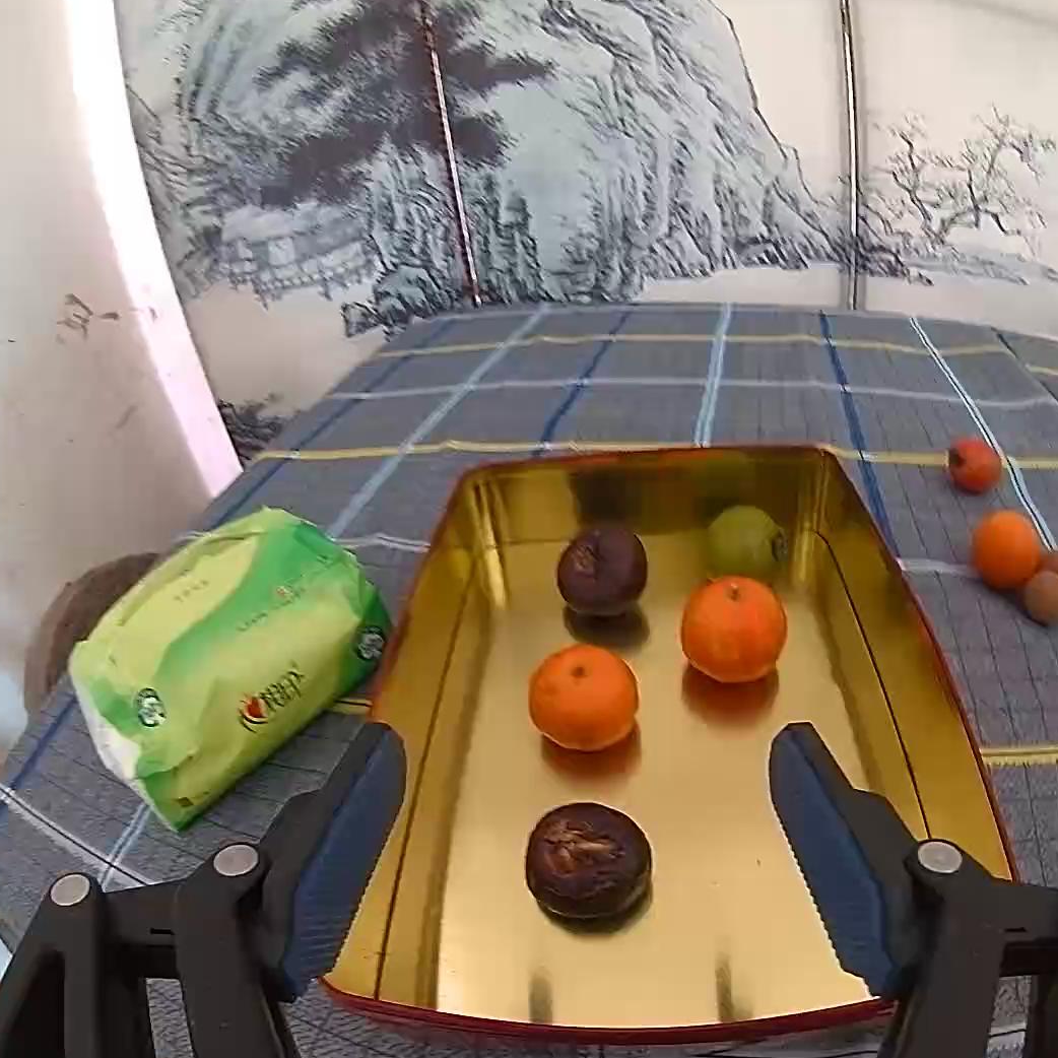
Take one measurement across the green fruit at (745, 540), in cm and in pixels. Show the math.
Real span ≈ 3.6 cm
Edge pixels: (705, 537), (787, 545)
Span in the image = √((787 - 705)² + (545 - 537)²) = 82 px
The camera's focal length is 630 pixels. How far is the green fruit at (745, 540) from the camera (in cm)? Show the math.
Distance = focal length · real span / span in the image = 630 · 3.6 / 82 = 27.7 cm
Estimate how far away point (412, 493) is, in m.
0.378
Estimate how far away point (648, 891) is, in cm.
17.6
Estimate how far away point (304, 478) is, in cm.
41.6
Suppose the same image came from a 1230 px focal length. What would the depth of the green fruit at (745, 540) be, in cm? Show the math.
Distance = focal length · real span / span in the image = 1230 · 3.6 / 82 = 54.0 cm
